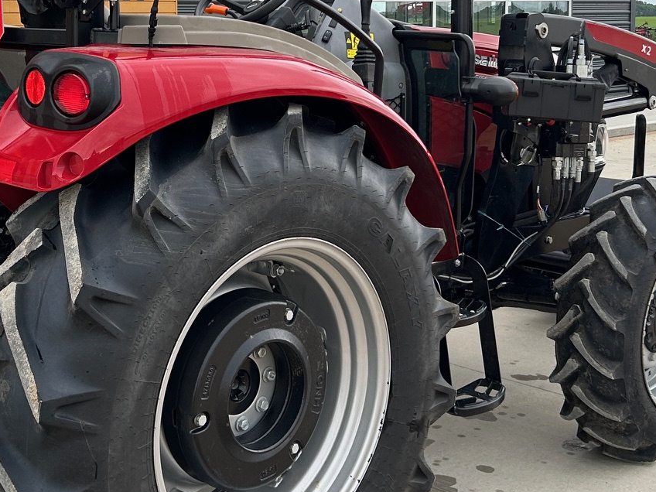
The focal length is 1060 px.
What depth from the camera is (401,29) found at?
12.1 ft

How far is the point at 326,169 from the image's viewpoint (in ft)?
7.73

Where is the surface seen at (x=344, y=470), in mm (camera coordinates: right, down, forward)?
(37, 535, 2644)

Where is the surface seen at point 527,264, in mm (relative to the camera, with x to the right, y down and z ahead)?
(765, 65, 4152)

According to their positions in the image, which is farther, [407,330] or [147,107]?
[407,330]

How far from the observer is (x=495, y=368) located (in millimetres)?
3677

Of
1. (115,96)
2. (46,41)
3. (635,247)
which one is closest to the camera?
(115,96)

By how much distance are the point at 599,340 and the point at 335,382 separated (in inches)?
43.7

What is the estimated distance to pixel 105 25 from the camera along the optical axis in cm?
234

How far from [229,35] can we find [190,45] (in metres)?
0.15

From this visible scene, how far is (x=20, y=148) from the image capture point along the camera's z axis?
80.6 inches

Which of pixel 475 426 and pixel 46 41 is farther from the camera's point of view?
pixel 475 426

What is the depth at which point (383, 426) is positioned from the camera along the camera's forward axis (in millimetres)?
2646

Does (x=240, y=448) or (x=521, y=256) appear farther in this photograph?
(x=521, y=256)

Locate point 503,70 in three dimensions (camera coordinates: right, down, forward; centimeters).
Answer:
(66, -66, 397)

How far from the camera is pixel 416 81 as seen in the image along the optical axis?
3.66 metres

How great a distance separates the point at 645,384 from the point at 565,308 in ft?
1.14

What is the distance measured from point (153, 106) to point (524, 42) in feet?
7.19

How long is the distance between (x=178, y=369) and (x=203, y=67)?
2.17 feet

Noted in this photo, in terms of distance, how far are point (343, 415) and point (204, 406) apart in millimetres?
474

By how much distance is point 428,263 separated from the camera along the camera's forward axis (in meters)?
2.65

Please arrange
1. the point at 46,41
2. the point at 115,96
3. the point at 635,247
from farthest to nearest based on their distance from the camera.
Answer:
the point at 635,247
the point at 46,41
the point at 115,96

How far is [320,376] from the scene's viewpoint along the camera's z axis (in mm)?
2580
